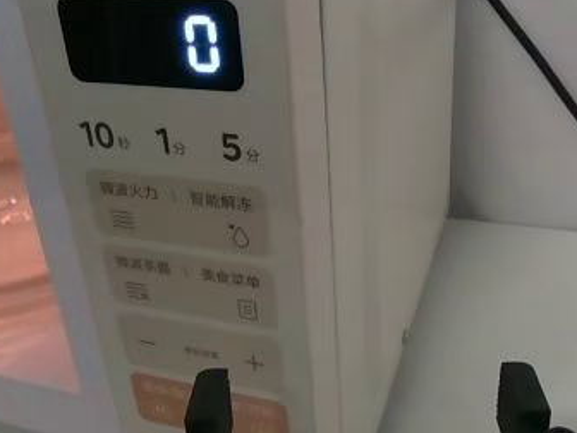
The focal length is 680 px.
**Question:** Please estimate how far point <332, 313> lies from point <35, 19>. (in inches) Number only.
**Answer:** 4.7

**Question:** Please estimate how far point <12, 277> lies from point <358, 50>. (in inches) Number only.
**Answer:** 10.1

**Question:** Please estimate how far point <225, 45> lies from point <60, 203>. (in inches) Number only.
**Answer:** 3.2

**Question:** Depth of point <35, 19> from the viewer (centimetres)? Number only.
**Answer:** 18.1

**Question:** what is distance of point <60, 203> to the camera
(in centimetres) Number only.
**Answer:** 21.3

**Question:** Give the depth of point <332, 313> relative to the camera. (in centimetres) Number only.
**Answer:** 21.2

